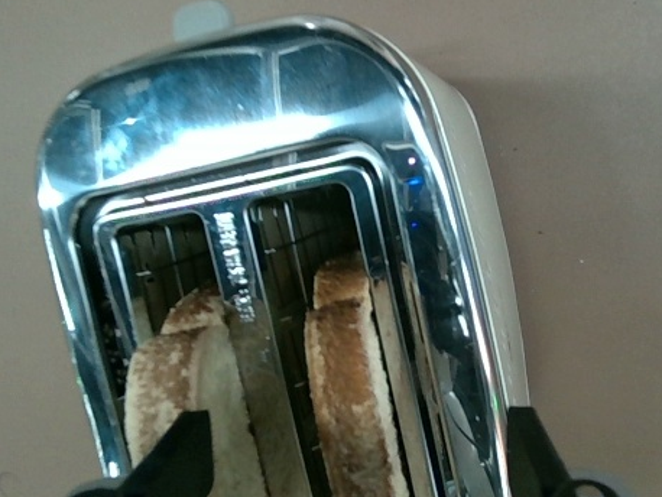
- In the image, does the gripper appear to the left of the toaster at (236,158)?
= no
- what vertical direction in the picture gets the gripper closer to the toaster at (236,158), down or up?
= up
